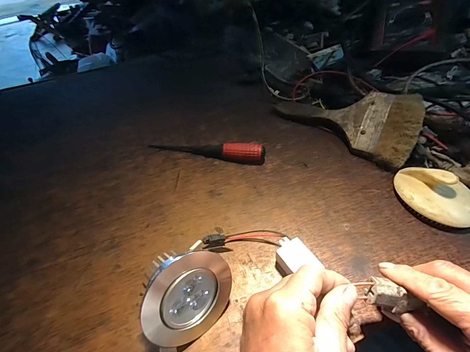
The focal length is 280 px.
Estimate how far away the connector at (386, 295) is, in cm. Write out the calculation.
Edge pixels: (368, 287), (404, 299)
True span parallel to the image plane ≈ 3.1 cm
Span in the image = sqrt((404 - 368)^2 + (299 - 287)^2) = 38 px
Distance from the camera = focal length * true span / span in the image = 280 * 3.1 / 38 = 22.8 cm
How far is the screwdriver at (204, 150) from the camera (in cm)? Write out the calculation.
Edge pixels: (149, 147), (265, 151)
True span parallel to the image plane ≈ 16.5 cm
Span in the image = sqrt((265 - 149)^2 + (151 - 147)^2) = 116 px
Distance from the camera = focal length * true span / span in the image = 280 * 16.5 / 116 = 39.8 cm
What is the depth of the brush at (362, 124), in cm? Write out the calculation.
Edge pixels: (273, 105), (425, 113)
True span parallel to the image plane ≈ 22.2 cm
Span in the image = sqrt((425 - 273)^2 + (113 - 105)^2) = 152 px
Distance from the camera = focal length * true span / span in the image = 280 * 22.2 / 152 = 40.9 cm
